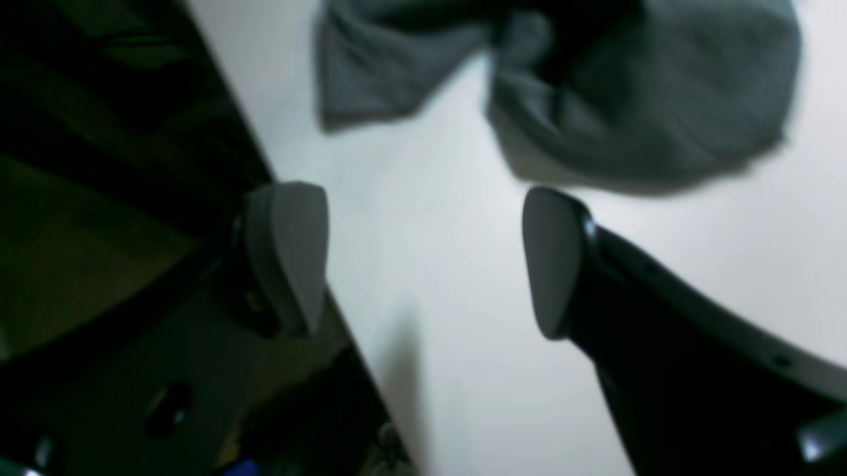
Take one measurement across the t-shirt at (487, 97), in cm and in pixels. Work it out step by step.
True size ~ 24.1 cm
Opposite edges: (319, 97), (793, 97)
Size in the image = 793 - 319 = 474 px
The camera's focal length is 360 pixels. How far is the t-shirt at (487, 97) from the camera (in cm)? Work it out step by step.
Depth = focal length * true size / size in the image = 360 * 24.1 / 474 = 18.3 cm
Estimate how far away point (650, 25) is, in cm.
16.8
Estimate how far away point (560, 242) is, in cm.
8.2
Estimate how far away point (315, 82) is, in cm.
20.7
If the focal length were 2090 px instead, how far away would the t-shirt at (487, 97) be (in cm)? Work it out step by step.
Depth = focal length * true size / size in the image = 2090 * 24.1 / 474 = 106.3 cm
